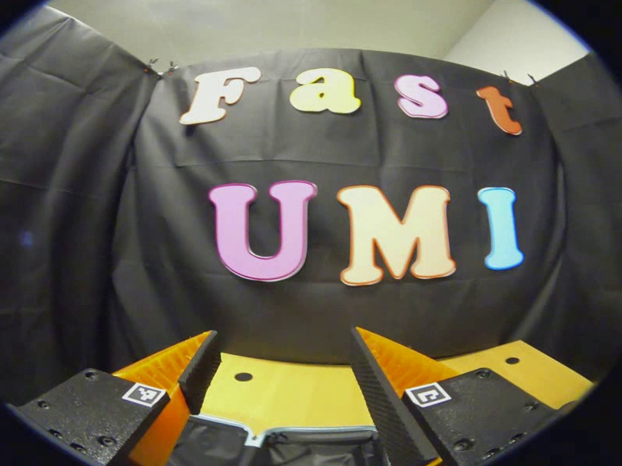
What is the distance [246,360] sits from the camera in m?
0.68

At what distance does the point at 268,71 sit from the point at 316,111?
258 millimetres

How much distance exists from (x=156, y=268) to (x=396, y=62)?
113.1 cm

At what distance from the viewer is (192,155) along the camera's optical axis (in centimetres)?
67.2

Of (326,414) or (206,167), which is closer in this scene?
(326,414)

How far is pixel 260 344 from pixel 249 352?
0.05 m

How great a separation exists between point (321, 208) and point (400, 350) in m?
0.55

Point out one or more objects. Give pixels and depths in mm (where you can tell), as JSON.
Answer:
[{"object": "yellow table", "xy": [287, 392], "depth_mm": 521}, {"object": "suitcase", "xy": [296, 463]}]

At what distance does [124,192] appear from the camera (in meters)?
0.67

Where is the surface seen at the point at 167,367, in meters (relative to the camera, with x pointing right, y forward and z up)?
(-0.064, 0.085, -0.071)

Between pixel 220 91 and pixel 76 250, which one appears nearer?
pixel 76 250

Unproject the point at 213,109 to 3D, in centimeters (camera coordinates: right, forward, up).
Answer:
(-30.1, 66.6, 45.2)

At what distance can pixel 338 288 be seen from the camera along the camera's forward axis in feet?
2.13

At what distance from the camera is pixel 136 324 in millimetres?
653

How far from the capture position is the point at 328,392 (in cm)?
52.3

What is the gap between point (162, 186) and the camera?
0.67 m

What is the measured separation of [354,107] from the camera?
0.65 meters
